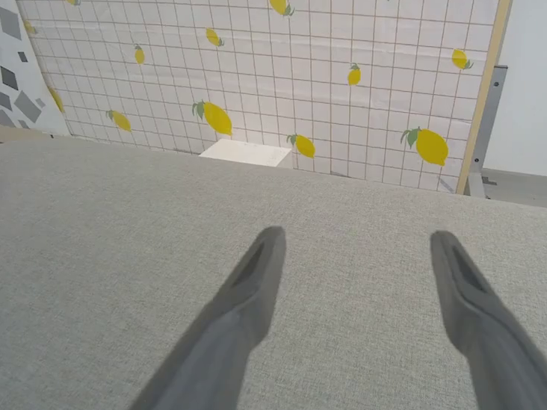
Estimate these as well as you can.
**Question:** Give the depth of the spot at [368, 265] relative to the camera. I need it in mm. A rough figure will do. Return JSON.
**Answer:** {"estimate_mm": 311}

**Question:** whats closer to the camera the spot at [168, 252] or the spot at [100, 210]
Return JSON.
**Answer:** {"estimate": "spot at [168, 252]"}

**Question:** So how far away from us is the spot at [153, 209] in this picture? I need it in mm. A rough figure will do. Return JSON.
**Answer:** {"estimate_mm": 412}

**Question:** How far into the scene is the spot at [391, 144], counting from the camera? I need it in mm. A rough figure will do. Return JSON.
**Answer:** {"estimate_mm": 902}

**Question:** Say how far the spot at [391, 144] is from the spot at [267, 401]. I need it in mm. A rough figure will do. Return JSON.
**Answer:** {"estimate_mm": 787}

